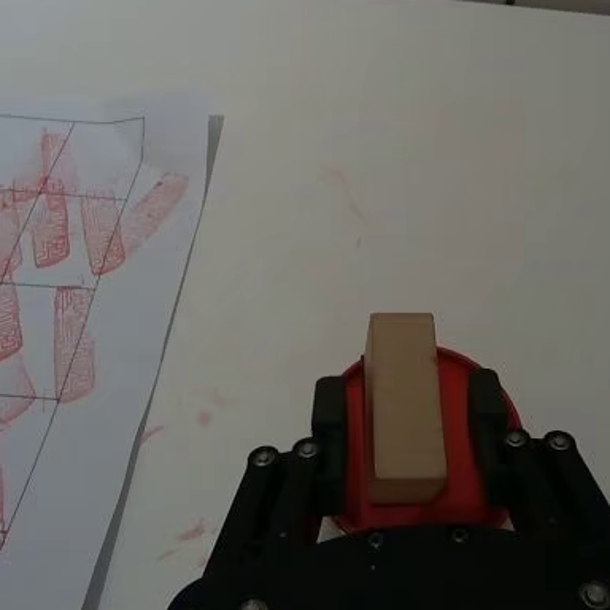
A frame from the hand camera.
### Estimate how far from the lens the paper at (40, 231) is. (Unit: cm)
It's 24.1 centimeters away.

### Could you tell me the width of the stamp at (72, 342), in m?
It measures about 0.014 meters.

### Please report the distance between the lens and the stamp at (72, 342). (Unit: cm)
It's about 22.2 centimeters away.

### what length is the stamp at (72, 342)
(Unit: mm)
My estimate is 41 millimeters.

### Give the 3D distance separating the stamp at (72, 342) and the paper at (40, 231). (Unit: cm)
4.9 centimeters or so.

